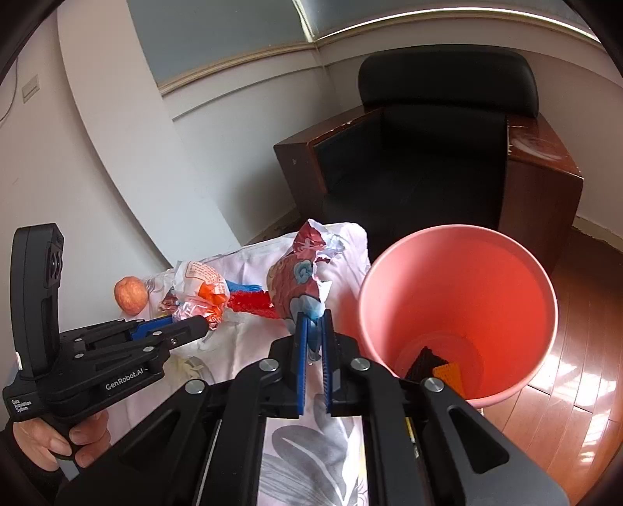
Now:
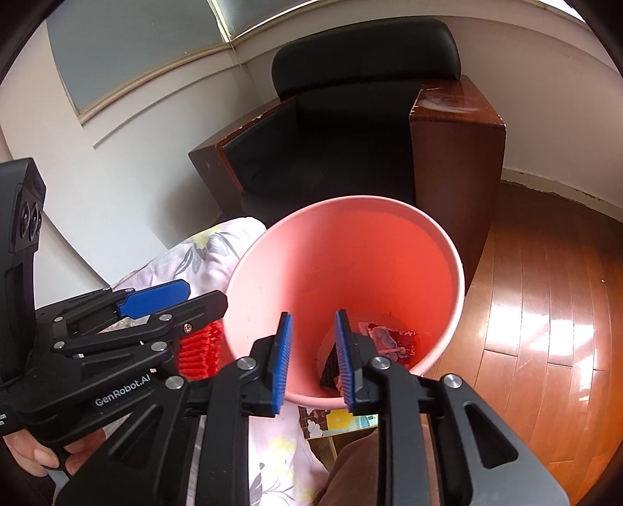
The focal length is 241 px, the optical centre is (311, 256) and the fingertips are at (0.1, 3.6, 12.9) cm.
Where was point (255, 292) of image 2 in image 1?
[376, 299]
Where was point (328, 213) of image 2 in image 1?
[445, 238]
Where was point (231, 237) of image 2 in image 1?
[344, 242]
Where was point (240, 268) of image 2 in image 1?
[371, 276]
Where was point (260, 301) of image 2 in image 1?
[376, 309]
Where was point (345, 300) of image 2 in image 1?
[430, 318]
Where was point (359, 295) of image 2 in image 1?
[445, 316]
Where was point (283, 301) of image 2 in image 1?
[388, 311]
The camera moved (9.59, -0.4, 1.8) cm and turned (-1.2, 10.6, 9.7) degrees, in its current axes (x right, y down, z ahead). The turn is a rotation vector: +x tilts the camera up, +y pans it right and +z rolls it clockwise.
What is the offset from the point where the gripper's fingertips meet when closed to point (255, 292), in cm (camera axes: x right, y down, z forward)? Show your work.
Same point in image 1: (376, 299)
Lens distortion: small
Corrected for the turn = (376, 299) rotated by (1.2, -10.6, -9.7) degrees = (336, 285)
Disparity in x = 336 - 255 = 81 px
Pixels from centre = 336 - 311 = 25 px
Depth = (focal length · move right - pixels from centre · move ahead) / disparity = (241 · 9.59 - 25 · 1.8) / 81 = (2311.19 - 45) / 81 = 2266.19 / 81 = 28.0 cm
Right of the camera ≈ -6.8 cm
Down from the camera ≈ 4.2 cm
Offset = (right, down, depth) - fingertips = (-6.8, 4.2, 28.0) - (0.1, 3.6, 12.9) = (-6.9, 0.6, 15.1) cm
Would the fingertips close on that exact spot? no
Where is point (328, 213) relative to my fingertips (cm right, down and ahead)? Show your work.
Same point in image 1: (445, 238)
Lens distortion: too large to triangulate
Estimated depth ≈ 28.7 cm
Right of the camera = (x - centre x) · depth / focal length = (328 - 311) · 28.7 / 241 = 2.0 cm
Down from the camera = (y - centre y) · depth / focal length = (213 - 256) · 28.7 / 241 = -5.1 cm
Offset = (right, down, depth) - fingertips = (2.0, -5.1, 28.7) - (0.1, 3.6, 12.9) = (1.9, -8.7, 15.8) cm
Would the fingertips close on that exact spot? no
